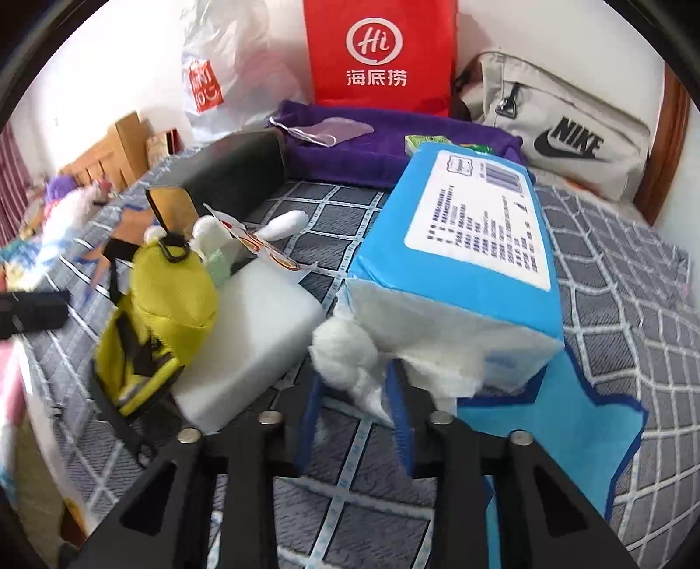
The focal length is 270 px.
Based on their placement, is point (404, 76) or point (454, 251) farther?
point (404, 76)

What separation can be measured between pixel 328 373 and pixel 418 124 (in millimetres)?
379

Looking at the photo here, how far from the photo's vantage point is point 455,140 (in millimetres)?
319

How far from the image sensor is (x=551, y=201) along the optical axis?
0.755ft

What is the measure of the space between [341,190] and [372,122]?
20.7 cm

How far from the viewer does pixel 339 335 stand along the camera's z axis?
104mm

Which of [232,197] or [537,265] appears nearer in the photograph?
[537,265]

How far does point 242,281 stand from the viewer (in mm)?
117

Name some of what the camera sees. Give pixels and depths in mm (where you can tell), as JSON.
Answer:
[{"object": "foam block", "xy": [249, 332], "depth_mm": 103}, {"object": "tissue pack", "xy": [463, 262], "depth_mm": 94}, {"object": "towel", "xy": [350, 144]}, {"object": "paper bag", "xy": [380, 53]}]

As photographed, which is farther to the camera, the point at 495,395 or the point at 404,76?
the point at 404,76

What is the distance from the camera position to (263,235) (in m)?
0.174

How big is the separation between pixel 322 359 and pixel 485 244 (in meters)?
0.081

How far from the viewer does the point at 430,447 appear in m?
0.068

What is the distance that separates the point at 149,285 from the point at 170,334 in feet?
0.080

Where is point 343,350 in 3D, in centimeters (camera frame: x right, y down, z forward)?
(-0.5, 2.0, 10.2)

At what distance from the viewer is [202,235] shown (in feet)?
0.387

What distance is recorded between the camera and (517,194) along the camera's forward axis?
0.127 meters

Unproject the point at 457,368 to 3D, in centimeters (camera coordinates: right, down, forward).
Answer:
(4.3, 3.0, 10.7)
